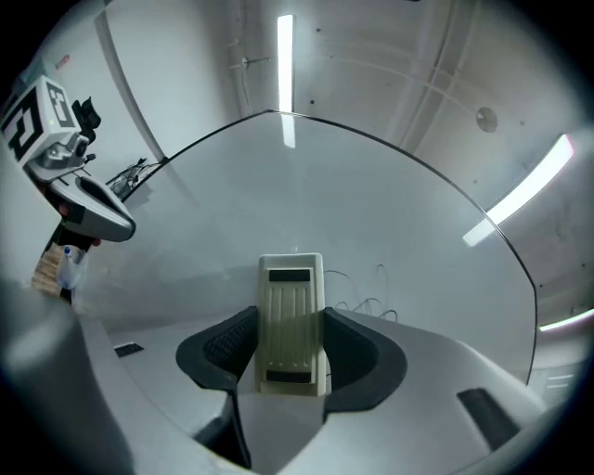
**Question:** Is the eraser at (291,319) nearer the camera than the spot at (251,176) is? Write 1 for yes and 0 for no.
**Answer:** 1

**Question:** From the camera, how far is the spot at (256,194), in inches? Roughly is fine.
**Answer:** Approximately 8 inches.

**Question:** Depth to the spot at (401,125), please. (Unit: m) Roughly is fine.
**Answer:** Approximately 1.14 metres.

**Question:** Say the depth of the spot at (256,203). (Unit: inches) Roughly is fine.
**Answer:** Approximately 7 inches.

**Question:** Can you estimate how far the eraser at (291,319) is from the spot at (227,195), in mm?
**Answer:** Approximately 193 millimetres.

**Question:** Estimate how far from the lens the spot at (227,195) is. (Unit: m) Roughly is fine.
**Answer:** Approximately 0.20 metres.

